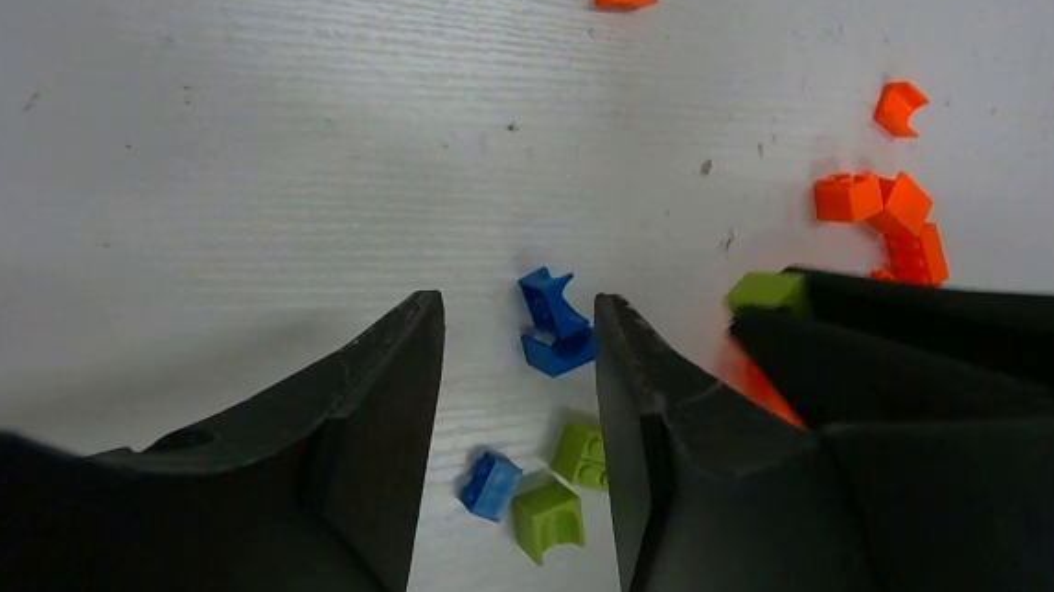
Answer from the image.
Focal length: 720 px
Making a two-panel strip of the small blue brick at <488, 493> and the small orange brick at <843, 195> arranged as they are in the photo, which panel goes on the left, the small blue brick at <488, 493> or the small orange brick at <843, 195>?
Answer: the small blue brick
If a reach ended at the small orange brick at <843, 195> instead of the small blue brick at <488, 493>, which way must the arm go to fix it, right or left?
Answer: left
